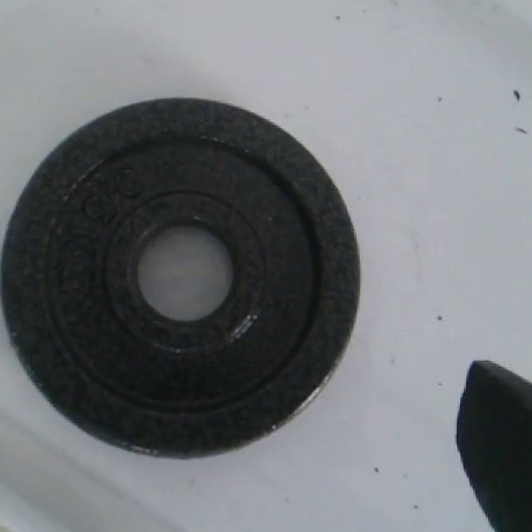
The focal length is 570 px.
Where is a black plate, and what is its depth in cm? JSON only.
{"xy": [182, 274], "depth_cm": 15.3}
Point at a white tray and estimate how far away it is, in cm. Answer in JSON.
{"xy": [457, 174], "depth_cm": 16.8}
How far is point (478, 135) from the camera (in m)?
0.17
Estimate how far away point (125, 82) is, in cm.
16.3
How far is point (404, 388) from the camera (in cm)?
16.1
